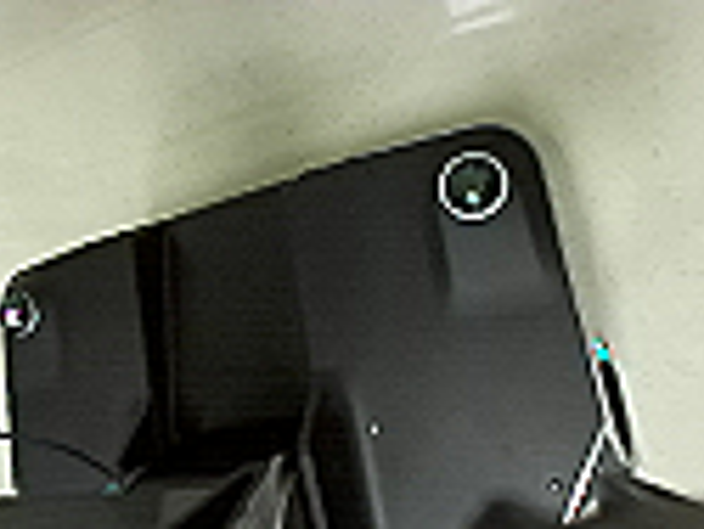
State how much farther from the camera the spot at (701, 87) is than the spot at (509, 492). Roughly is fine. about 20 centimetres
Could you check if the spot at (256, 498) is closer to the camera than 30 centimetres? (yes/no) yes
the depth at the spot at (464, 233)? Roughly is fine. about 40 centimetres
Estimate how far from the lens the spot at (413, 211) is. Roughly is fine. about 42 centimetres
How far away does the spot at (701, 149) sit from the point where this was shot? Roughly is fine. about 58 centimetres
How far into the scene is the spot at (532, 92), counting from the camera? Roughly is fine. about 64 centimetres
